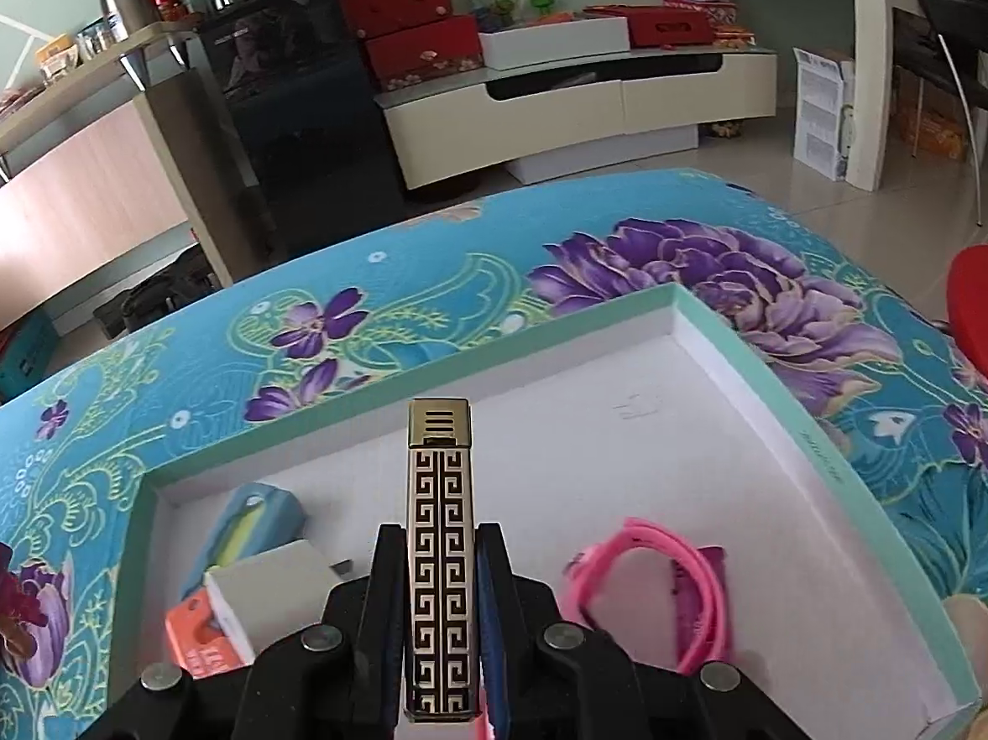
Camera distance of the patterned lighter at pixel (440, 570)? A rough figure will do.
0.11 m.
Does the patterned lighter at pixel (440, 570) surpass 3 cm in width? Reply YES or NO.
NO.
